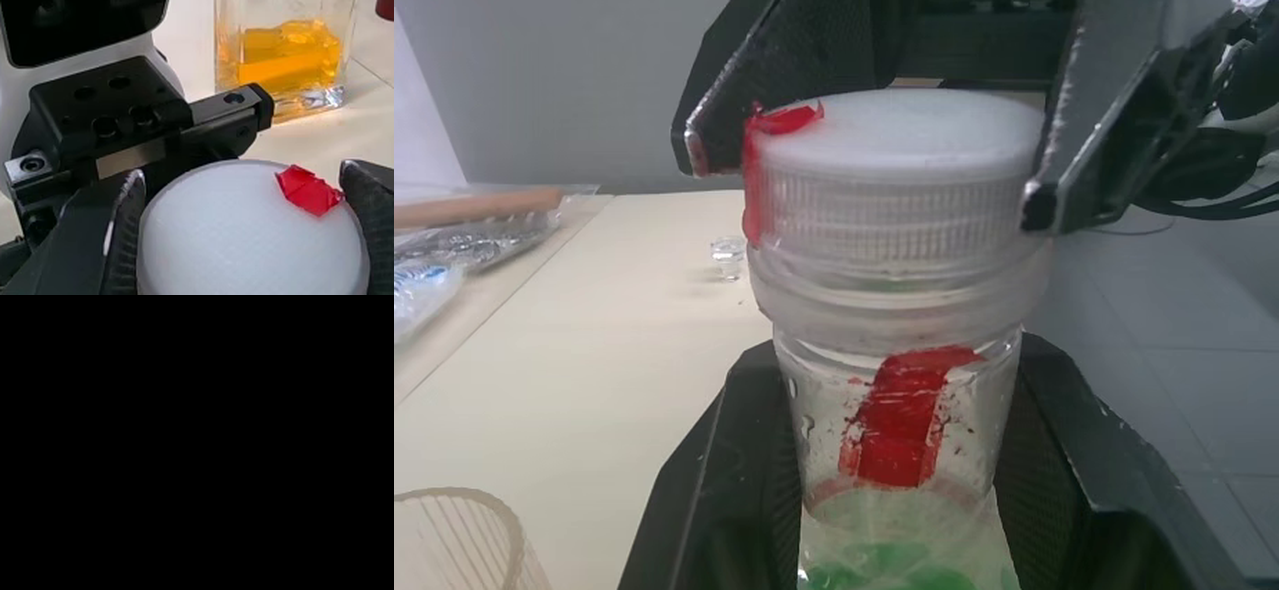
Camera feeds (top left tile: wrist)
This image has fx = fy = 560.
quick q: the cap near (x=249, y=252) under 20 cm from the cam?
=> Yep
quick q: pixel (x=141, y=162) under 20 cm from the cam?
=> Yep
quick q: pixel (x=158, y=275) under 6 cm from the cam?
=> Nope
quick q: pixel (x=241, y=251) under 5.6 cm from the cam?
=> Nope
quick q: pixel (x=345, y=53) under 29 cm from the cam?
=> Nope
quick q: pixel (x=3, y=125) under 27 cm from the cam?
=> Yep
